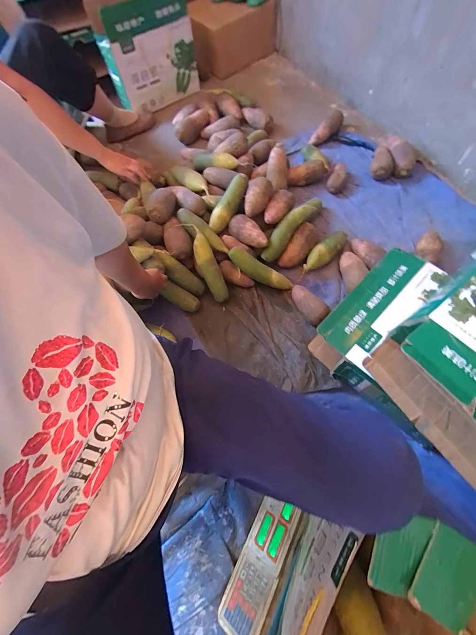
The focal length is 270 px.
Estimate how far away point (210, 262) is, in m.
0.805
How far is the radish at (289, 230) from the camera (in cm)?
85.6
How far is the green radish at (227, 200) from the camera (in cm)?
85.9
